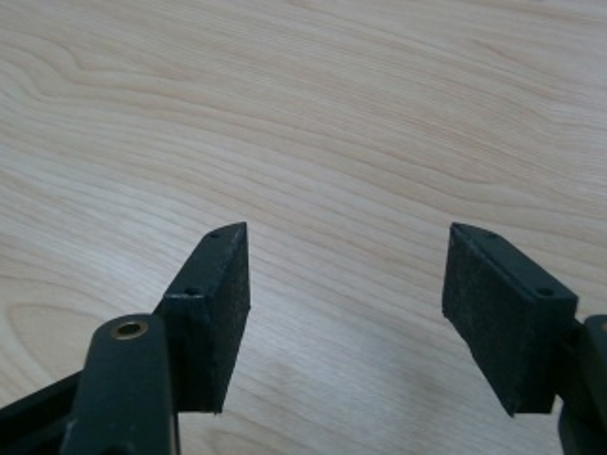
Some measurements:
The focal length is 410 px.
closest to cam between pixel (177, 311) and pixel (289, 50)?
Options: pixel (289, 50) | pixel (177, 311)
pixel (177, 311)
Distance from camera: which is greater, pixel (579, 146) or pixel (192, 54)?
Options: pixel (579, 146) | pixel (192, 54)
pixel (192, 54)
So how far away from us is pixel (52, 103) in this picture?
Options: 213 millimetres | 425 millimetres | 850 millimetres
213 millimetres
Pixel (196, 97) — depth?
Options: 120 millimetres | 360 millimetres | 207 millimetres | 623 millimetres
207 millimetres
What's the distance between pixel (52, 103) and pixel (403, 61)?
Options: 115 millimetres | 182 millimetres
182 millimetres
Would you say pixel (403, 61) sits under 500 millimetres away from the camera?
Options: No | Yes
Yes
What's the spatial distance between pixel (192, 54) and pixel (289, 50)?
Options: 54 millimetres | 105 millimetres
54 millimetres
